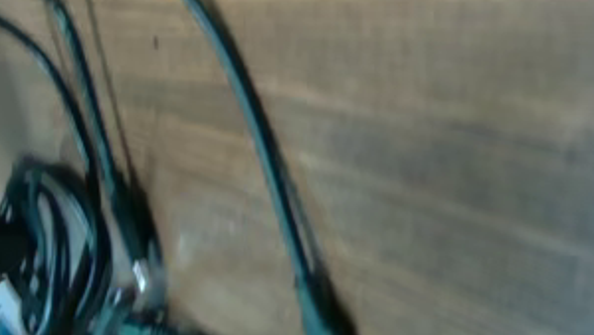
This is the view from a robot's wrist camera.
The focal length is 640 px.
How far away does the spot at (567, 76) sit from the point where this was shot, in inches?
approx. 3.5 inches
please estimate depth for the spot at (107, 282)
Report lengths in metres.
approx. 0.296 metres
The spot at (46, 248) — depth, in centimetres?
approx. 32.3 centimetres
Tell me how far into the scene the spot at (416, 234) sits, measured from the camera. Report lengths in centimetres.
approx. 12.8 centimetres
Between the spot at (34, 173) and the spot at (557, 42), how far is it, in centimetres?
approx. 28.7 centimetres
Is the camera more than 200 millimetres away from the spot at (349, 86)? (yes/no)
no
